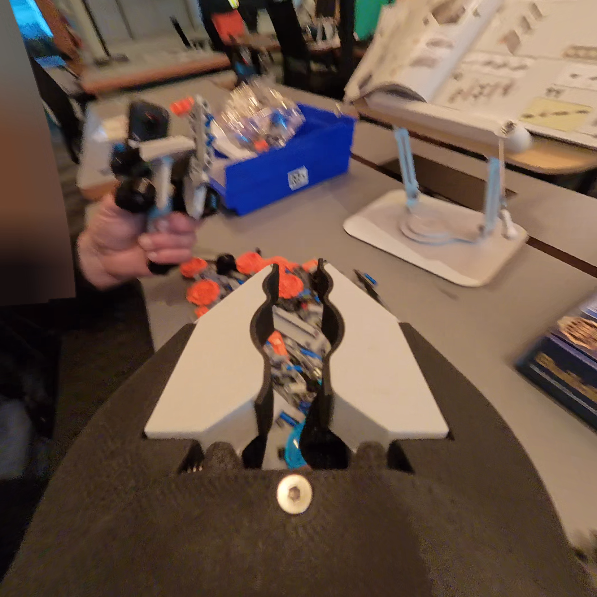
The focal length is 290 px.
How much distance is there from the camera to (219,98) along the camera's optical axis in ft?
3.845

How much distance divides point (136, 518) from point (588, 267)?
503 mm

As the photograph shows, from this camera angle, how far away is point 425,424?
0.065m

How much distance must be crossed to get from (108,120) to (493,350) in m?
1.445

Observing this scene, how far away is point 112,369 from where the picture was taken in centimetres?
31.4

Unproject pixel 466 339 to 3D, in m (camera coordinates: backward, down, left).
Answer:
(-0.312, 0.044, -0.181)

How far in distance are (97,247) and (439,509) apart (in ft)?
1.264

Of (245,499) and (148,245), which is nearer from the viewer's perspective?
(245,499)

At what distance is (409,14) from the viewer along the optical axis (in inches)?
13.60

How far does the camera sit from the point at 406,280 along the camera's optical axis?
1.251ft

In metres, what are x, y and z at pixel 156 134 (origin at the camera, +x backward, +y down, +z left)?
(-0.349, -0.199, 0.171)

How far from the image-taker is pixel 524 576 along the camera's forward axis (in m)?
0.042

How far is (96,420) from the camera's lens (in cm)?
6.5

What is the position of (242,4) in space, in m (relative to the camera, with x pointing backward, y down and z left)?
(-4.842, -4.991, 0.944)

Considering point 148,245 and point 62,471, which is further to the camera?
point 148,245

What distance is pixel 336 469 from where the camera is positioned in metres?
0.239

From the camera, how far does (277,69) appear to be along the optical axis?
4.933m

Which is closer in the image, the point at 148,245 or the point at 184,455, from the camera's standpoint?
the point at 184,455

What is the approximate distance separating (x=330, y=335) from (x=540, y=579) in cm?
7.5

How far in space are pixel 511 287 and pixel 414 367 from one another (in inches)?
14.05

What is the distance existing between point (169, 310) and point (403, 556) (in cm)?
40.0
